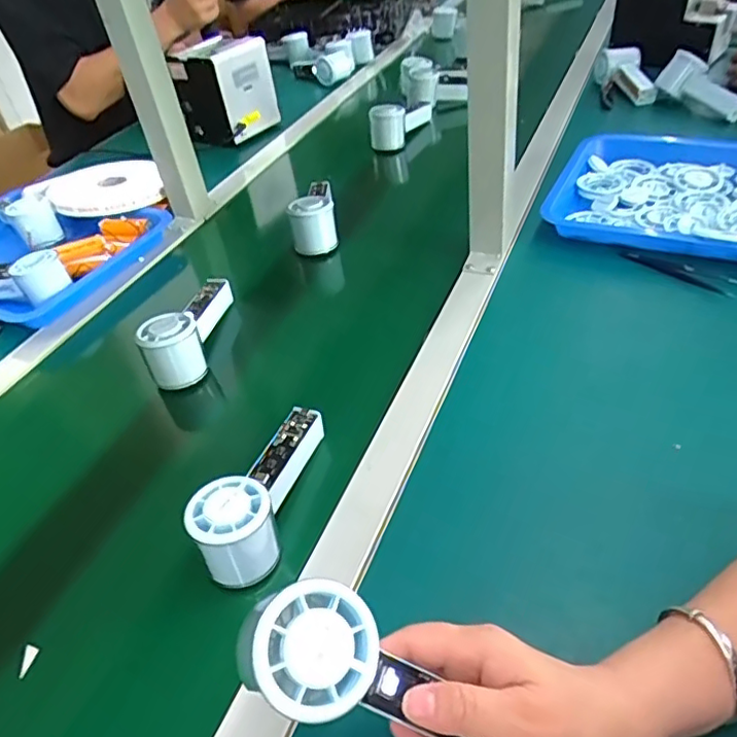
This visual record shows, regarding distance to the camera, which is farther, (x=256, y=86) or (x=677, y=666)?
(x=256, y=86)

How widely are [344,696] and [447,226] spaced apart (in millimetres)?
539

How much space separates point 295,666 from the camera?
26.1cm

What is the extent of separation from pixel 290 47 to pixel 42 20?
1.621ft

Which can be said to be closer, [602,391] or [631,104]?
[602,391]

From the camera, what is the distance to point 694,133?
36.56 inches

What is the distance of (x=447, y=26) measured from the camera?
3.956ft

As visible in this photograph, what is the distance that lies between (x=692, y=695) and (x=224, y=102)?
985mm

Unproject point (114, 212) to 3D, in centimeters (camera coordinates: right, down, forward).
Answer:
(-33.8, -20.8, 79.8)

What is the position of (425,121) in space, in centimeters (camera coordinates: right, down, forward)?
(9.8, -42.2, 102.5)

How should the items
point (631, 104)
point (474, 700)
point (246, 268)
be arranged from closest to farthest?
point (474, 700), point (631, 104), point (246, 268)

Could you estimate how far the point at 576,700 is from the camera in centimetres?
28.0

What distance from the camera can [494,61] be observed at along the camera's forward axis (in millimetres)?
541

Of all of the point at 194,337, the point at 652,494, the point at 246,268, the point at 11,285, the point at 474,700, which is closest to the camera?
the point at 474,700

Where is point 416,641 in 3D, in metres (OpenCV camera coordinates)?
(0.025, 0.142, 0.312)

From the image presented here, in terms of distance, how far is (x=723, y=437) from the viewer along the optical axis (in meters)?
0.748

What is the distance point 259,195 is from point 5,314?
52.2 cm

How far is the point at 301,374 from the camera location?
104.8cm

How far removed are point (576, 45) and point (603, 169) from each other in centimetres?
48.9

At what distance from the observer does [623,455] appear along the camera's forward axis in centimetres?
81.7

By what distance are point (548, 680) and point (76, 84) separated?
124.1cm

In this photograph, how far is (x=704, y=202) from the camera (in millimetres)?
715
